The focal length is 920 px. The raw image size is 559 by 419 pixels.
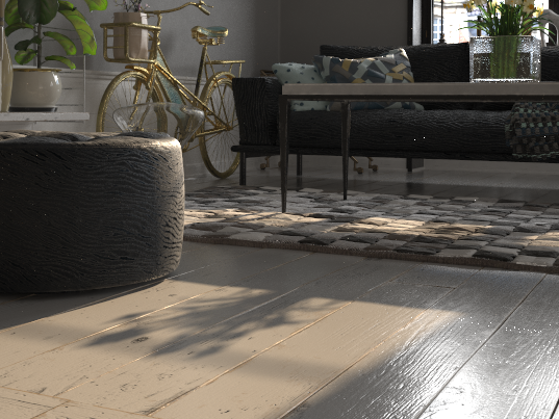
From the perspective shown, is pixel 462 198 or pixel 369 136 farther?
pixel 369 136

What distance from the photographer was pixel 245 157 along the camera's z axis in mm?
4954

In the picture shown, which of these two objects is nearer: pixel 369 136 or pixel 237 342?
pixel 237 342

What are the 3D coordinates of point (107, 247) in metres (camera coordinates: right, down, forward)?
(-0.37, 0.08, 2.00)

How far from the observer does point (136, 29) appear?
14.3ft

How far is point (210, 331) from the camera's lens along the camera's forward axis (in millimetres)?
1740

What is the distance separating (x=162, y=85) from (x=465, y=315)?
3056 mm

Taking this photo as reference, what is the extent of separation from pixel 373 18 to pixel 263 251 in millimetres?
3921

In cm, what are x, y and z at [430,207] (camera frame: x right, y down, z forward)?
(61, -1, 387)

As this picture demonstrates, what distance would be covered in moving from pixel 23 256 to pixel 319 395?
822mm

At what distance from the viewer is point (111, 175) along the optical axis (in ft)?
6.54

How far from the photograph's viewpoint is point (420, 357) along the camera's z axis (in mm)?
1614

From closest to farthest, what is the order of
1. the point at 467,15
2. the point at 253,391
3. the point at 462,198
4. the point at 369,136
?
the point at 253,391 → the point at 462,198 → the point at 369,136 → the point at 467,15

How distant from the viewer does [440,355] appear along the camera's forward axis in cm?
163

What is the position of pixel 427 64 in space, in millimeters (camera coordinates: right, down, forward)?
(800, -787, 5057)

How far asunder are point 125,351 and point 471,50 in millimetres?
2236

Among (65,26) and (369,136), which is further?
(369,136)

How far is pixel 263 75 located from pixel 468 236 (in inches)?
136

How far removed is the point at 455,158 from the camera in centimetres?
449

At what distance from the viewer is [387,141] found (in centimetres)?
457

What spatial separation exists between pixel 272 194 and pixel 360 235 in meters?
1.37

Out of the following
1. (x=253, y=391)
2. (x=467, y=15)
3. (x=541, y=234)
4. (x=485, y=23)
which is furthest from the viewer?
(x=467, y=15)

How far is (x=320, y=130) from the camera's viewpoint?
470cm
